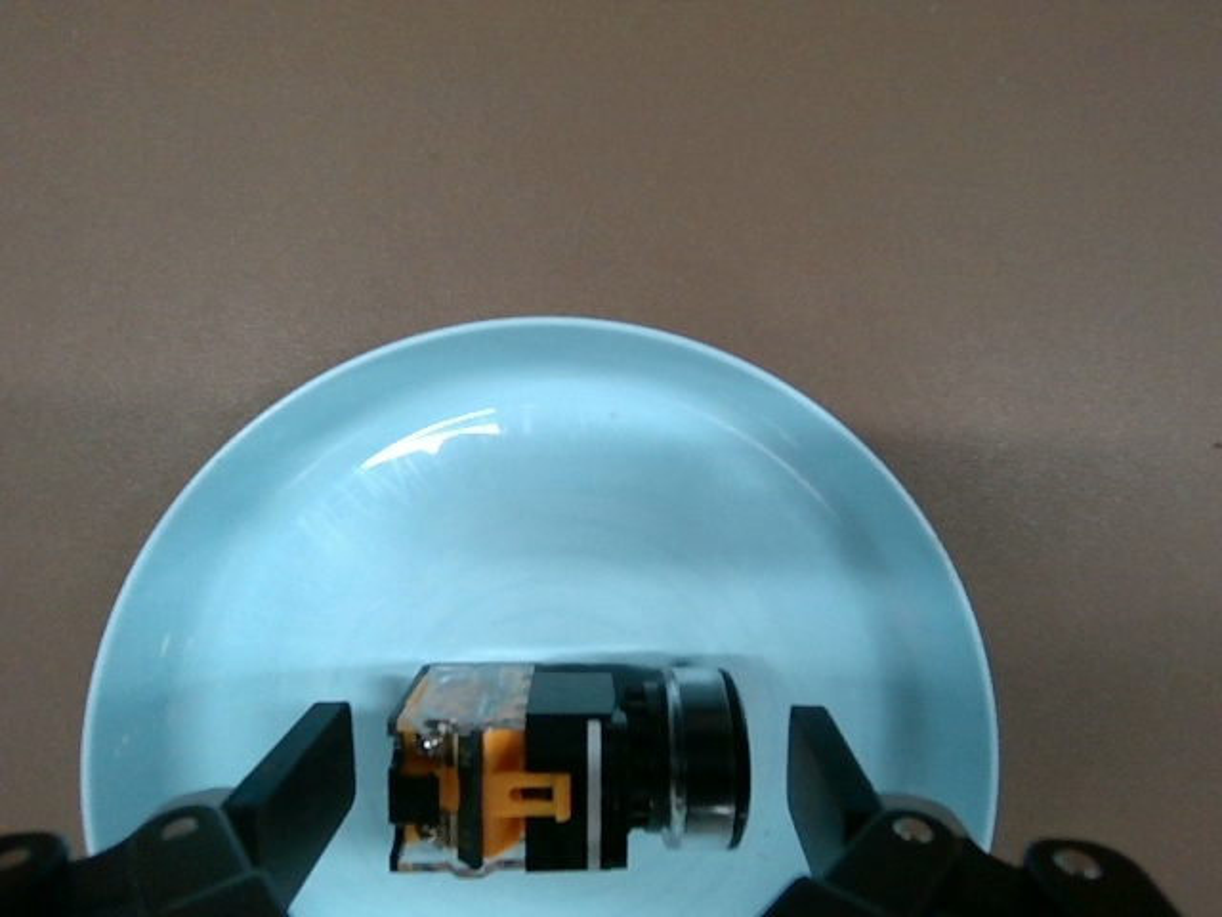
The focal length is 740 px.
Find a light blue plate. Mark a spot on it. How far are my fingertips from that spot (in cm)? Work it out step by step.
Where the fingertips would meet: pixel (570, 746), depth ≈ 16.4 cm
Light blue plate: pixel (520, 488), depth ≈ 15.8 cm
Ahead = object depth − fingertip depth = 15.8 − 16.4 = -0.6 cm
Right of the fingertips ≈ -1.0 cm
Down from the fingertips ≈ -5.8 cm
Straight-line distance = √(ahead² + right² + down²) = √((-0.6)² + (-1.0)² + (-5.8)²) = 5.9 cm
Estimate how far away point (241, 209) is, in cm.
16.3
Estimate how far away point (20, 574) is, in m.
0.16
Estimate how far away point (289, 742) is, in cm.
13.1
